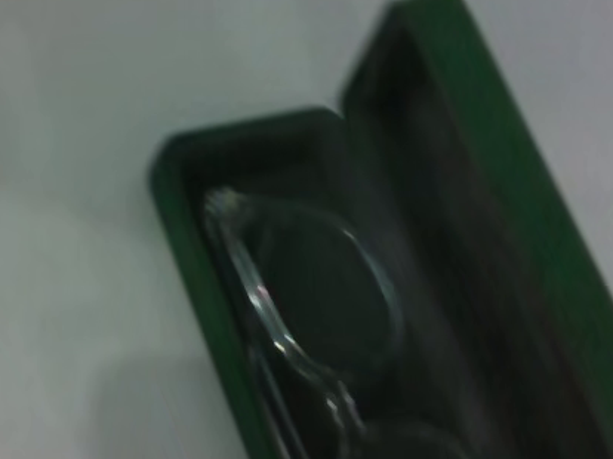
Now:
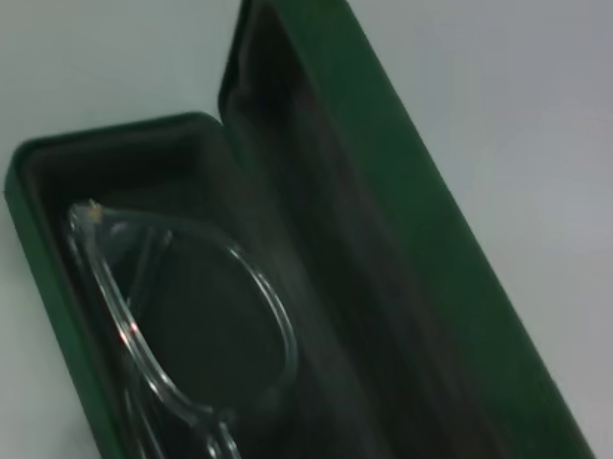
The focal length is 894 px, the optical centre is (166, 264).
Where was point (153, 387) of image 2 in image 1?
[280, 348]
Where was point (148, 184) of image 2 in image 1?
[271, 169]
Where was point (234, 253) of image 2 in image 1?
[349, 235]
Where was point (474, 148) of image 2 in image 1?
[563, 135]
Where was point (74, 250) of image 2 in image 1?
[209, 228]
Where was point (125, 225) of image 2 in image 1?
[253, 208]
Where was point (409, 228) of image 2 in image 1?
[516, 222]
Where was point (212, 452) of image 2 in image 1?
[331, 405]
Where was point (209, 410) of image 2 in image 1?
[329, 370]
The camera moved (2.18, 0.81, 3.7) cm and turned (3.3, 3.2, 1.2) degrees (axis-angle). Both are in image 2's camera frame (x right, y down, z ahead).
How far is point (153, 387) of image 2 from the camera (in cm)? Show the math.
Same point in image 1: (280, 348)
Lens distortion: small
With the camera's turn undone = (280, 348) rotated by (-3.3, -3.2, -1.2) degrees = (232, 398)
Disparity in x = 232 − 153 = 79 px
Pixels from centre = 232 − 166 = 66 px
Depth = (focal length × move right − pixels from centre × move ahead) / disparity = (894 × 2.18 − 66 × 3.7) / 79 = (1948.92 − 244.2) / 79 = 1704.72 / 79 = 21.6 cm
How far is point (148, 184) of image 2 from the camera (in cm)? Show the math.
Same point in image 1: (271, 169)
Lens distortion: small
With the camera's turn undone = (271, 169) rotated by (-3.3, -3.2, -1.2) degrees = (219, 220)
Disparity in x = 219 − 148 = 71 px
Pixels from centre = 219 − 166 = 53 px
Depth = (focal length × move right − pixels from centre × move ahead) / disparity = (894 × 2.18 − 53 × 3.7) / 71 = (1948.92 − 196.1) / 71 = 1752.82 / 71 = 24.7 cm
